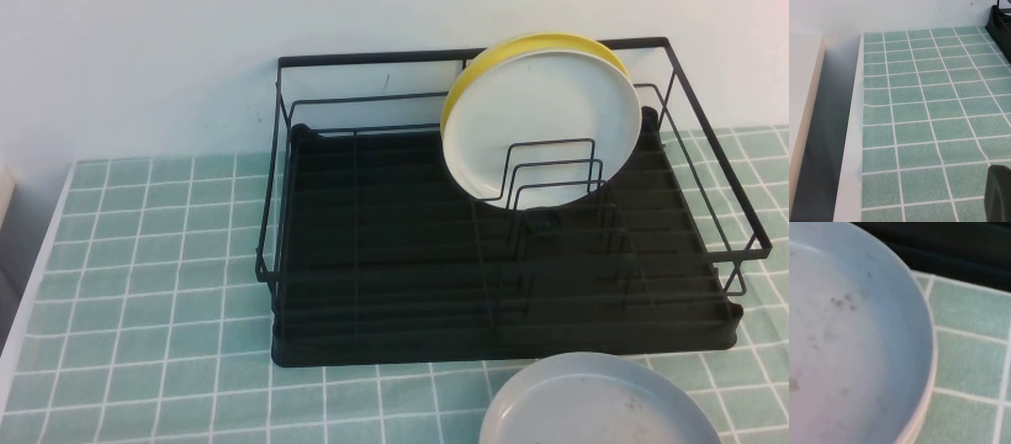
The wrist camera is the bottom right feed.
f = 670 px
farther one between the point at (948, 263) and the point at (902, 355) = The point at (948, 263)
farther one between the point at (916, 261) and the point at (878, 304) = The point at (916, 261)
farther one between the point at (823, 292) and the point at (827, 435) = The point at (823, 292)
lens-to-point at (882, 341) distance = 31.9 cm
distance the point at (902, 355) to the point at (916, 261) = 9.4 cm
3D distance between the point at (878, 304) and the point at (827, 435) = 7.7 cm
